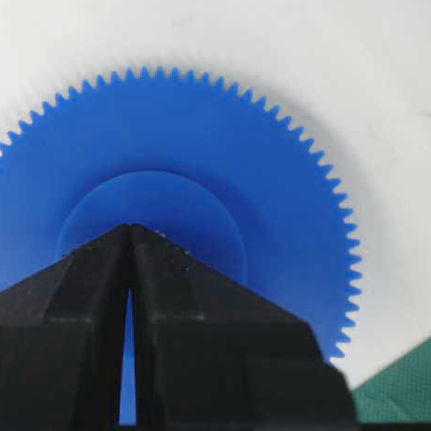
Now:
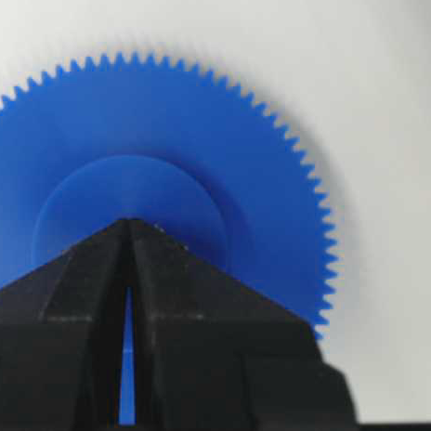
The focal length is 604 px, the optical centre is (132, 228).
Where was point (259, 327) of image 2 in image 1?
on the gripper
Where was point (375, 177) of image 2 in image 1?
out of view
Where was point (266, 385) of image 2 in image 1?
on the gripper
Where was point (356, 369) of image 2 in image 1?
out of view
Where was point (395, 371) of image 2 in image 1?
out of view
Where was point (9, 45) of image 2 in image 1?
out of view
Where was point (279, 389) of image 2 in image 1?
on the gripper
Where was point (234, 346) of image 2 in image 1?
on the gripper
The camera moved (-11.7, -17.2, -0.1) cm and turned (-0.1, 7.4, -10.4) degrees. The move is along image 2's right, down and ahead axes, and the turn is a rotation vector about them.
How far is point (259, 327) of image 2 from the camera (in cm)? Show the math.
In image 1: it moves with the camera, so can't triangulate
Depth by eye ≈ 8.5 cm
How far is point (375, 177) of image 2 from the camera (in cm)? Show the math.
In image 1: out of view, so can't triangulate
Depth by eye ≈ 20.1 cm
